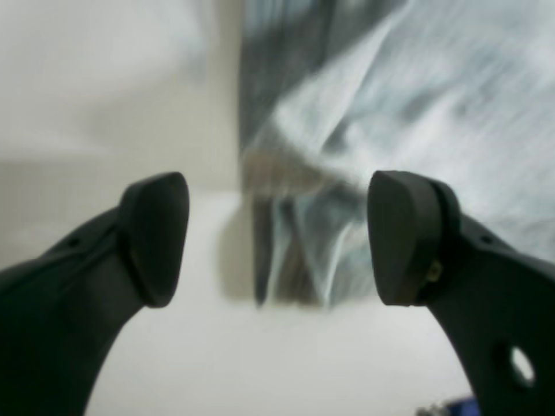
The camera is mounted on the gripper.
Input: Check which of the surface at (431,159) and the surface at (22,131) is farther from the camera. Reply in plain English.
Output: In this photo, of the surface at (431,159) and the surface at (22,131), the more distant one is the surface at (431,159).
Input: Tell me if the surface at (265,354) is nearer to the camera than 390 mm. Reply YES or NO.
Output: YES
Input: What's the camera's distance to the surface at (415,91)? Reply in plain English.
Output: The distance from the camera to the surface at (415,91) is 170 mm.
